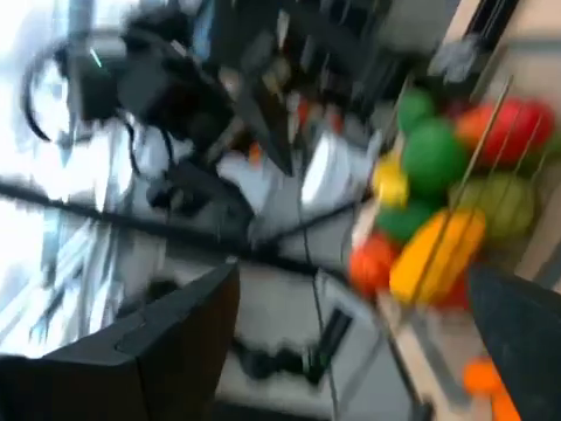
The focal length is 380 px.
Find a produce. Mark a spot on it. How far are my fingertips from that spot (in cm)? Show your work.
Where the fingertips would meet: pixel (352, 277), depth: about 10.9 cm
Produce: pixel (435, 157), depth: about 36.8 cm
Forward = object depth - fingertip depth = 36.8 - 10.9 = 25.9 cm
Right of the fingertips: about 10.6 cm
Down from the fingertips: about -7.3 cm
Straight-line distance = sqrt(forward^2 + right^2 + down^2) = sqrt(25.9^2 + 10.6^2 + (-7.3)^2) = 28.9 cm
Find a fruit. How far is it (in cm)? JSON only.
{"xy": [523, 124], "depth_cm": 34.8}
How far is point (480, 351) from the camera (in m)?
0.416
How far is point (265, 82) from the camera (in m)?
0.313
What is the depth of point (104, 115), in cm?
32.8
